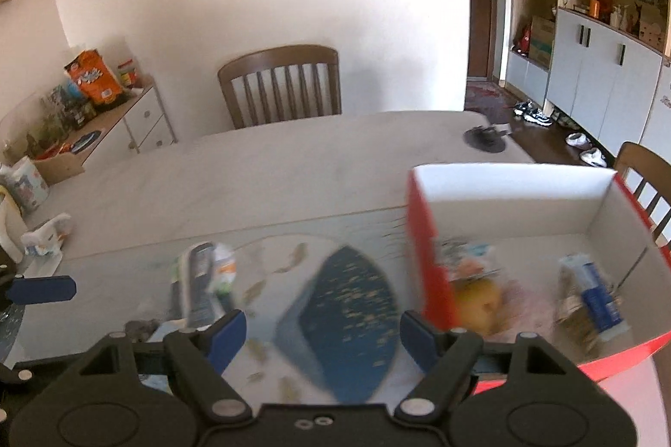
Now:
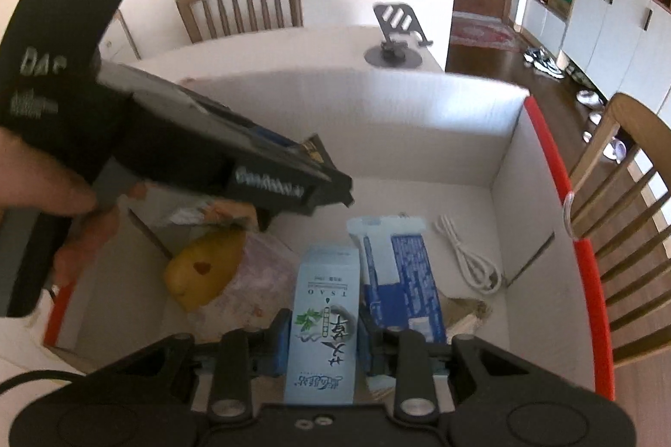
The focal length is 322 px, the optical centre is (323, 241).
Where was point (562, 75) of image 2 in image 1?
[549, 122]
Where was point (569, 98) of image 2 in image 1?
[558, 142]
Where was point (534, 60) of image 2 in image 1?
[523, 113]
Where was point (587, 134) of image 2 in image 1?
hidden
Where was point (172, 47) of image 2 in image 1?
[207, 121]
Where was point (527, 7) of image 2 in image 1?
[509, 61]
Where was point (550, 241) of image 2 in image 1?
[643, 253]
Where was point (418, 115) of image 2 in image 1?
[562, 192]
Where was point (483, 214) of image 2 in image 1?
[588, 250]
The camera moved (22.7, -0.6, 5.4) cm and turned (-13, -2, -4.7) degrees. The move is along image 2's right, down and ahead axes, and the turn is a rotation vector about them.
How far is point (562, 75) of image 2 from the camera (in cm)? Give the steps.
Match in image 1: (549, 122)
Lens distortion: too large to triangulate
Depth by eye ≈ 157.9 cm
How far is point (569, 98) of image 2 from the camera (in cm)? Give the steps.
Match in image 1: (558, 142)
Lens distortion: too large to triangulate
Depth by eye ≈ 149.3 cm
